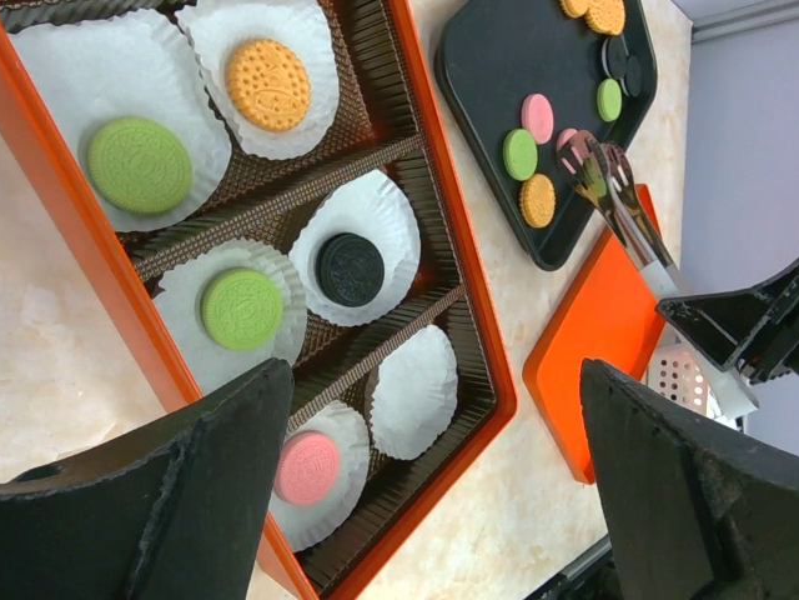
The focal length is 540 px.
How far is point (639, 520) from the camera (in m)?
0.104
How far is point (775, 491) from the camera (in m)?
0.063
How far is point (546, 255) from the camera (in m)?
0.517
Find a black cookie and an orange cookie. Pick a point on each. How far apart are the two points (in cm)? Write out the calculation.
Black cookie: at (348, 265), depth ≈ 33.6 cm
Orange cookie: at (267, 81), depth ≈ 28.9 cm
Gap across the image ≈ 10.3 cm
Depth gap = 33.6 - 28.9 = 4.7 cm
Distance = √(gap across the image² + depth gap²) = √(10.3² + 4.7²) = 11.3 cm
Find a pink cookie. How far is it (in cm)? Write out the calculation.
Pixel: (308, 463)
Edges: (299, 505), (317, 433)
Size in pixels = √((317 - 299)² + (505 - 433)²) = 74 px
True size ≈ 4.4 cm
Distance = focal length · true size / size in pixels = 540 · 4.4 / 74 = 32.1 cm
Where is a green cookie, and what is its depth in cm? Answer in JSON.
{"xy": [139, 165], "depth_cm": 24.6}
